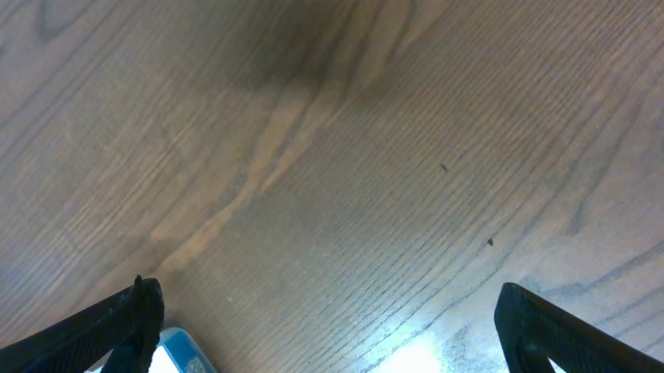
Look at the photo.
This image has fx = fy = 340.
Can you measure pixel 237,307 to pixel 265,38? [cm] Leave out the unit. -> 22.2
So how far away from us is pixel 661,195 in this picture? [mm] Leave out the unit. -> 221
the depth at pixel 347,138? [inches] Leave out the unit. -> 10.2
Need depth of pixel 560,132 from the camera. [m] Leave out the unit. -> 0.231
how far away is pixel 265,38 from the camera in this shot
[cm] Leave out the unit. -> 27.0
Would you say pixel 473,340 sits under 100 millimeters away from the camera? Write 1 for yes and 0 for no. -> 0
